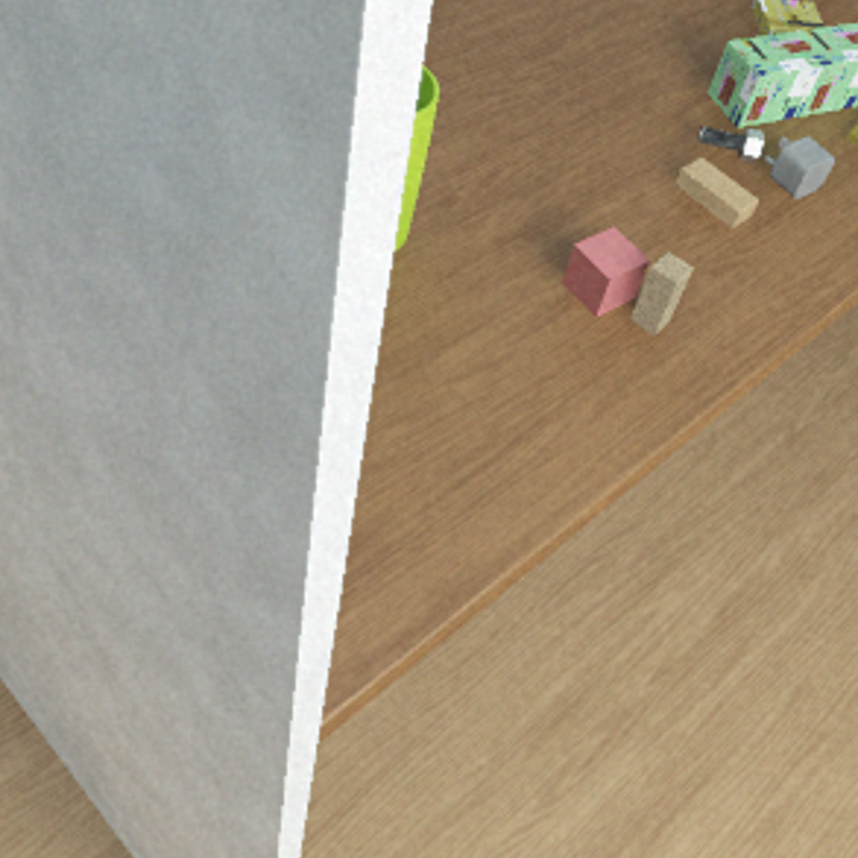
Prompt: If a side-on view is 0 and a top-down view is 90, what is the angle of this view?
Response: Approximately 53°

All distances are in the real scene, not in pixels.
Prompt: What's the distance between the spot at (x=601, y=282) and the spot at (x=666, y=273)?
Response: Approximately 0.050 meters

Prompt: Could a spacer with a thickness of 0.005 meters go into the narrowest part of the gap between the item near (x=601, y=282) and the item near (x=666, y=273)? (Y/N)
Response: Y

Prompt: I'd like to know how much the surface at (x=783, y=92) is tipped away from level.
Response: Approximately 90°

